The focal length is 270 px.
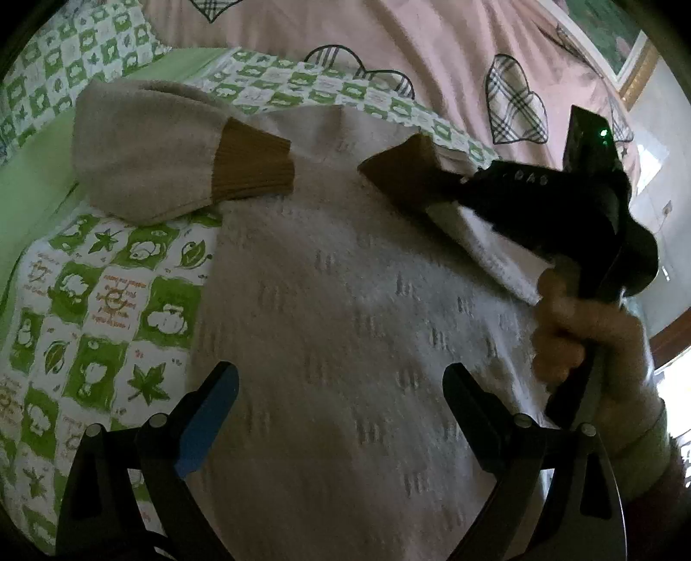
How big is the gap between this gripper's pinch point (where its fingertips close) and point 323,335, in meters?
0.048

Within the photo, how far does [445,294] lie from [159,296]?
0.768 feet

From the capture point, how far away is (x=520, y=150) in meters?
0.438

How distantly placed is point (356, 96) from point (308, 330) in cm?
37.4

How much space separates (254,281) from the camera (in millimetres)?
180

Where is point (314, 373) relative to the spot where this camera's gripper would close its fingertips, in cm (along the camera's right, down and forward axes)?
(-1.6, 1.9, 3.3)

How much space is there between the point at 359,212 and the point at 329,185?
1.56 inches

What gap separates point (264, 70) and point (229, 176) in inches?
11.12

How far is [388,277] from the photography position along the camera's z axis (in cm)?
21.7

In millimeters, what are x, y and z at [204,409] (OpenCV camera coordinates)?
(-47, 41, 76)

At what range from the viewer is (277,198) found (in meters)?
0.215

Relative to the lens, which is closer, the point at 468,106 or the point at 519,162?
the point at 468,106

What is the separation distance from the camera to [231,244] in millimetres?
188

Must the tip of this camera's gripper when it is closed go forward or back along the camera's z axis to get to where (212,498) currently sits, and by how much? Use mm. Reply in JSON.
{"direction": "back", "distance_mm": 27}

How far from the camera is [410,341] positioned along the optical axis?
0.650 ft

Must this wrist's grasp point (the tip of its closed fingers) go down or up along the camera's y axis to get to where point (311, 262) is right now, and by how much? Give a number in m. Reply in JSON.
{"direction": "up", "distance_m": 0.055}

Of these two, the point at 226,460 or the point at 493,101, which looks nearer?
the point at 226,460

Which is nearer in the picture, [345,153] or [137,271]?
[137,271]

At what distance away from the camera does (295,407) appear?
0.148 meters

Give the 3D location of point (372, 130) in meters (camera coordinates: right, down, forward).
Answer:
(0.042, -0.204, 0.299)

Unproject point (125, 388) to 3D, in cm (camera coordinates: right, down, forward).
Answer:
(-13.2, 6.1, 11.5)

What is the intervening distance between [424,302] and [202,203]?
20.1 centimetres

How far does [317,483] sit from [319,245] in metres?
0.170

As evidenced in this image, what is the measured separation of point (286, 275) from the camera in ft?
0.621

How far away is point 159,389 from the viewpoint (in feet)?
0.411

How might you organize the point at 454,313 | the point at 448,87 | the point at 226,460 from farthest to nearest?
the point at 448,87, the point at 454,313, the point at 226,460

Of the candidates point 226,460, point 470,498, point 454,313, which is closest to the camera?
point 226,460
